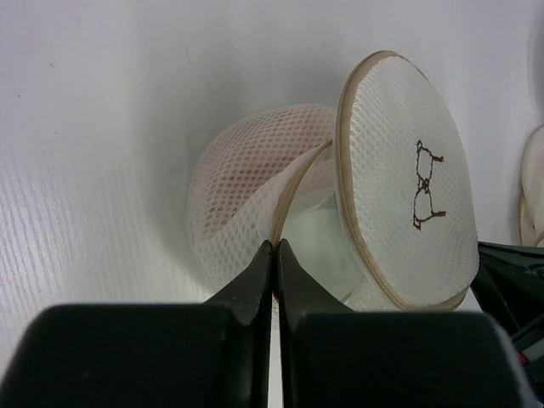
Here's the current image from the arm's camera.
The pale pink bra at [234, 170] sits 19.5 centimeters from the camera.
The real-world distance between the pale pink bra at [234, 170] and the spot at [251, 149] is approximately 1.7 centimeters.
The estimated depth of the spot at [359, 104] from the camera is 17.1 centimeters.
